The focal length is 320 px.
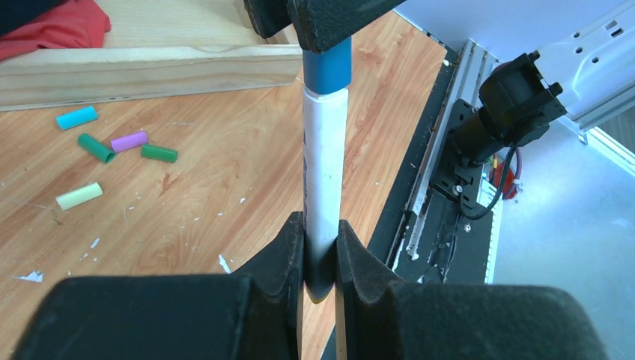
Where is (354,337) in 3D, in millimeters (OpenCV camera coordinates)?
(6, 28, 59)

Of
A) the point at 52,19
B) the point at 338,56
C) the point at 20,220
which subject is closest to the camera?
the point at 338,56

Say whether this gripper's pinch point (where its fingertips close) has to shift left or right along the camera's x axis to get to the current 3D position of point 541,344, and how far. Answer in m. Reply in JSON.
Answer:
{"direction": "right", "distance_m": 0.022}

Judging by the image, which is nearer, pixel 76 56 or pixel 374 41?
pixel 76 56

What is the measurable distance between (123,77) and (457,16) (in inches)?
24.11

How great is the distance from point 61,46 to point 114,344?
342 mm

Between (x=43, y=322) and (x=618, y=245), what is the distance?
721 mm

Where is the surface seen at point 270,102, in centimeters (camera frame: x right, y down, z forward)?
(-6.3, -9.7, 38.9)

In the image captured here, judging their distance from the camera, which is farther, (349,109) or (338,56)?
(349,109)

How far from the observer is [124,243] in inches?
10.43

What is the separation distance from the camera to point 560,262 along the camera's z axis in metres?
0.455

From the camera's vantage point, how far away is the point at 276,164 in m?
0.354

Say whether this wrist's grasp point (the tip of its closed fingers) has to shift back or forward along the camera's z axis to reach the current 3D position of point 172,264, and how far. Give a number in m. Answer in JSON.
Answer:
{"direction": "forward", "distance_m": 0.122}

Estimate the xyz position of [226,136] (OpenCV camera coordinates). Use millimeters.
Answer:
(-103, -50, 345)

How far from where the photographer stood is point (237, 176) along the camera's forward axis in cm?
32.9

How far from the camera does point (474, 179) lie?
458mm

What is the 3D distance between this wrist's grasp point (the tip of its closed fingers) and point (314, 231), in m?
0.039

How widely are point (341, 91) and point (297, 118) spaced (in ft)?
1.045

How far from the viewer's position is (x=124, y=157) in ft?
0.969

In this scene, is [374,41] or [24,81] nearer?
[24,81]

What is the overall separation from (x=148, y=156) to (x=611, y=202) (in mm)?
746

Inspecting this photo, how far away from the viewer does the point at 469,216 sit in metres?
0.388

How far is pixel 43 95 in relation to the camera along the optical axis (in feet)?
0.905

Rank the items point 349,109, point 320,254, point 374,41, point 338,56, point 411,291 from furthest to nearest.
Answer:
point 374,41 > point 349,109 > point 320,254 > point 338,56 > point 411,291

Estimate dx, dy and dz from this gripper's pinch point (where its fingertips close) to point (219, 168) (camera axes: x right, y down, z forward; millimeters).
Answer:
(-104, -34, 176)

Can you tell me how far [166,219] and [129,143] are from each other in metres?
0.079

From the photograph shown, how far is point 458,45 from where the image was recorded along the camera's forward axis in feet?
2.218
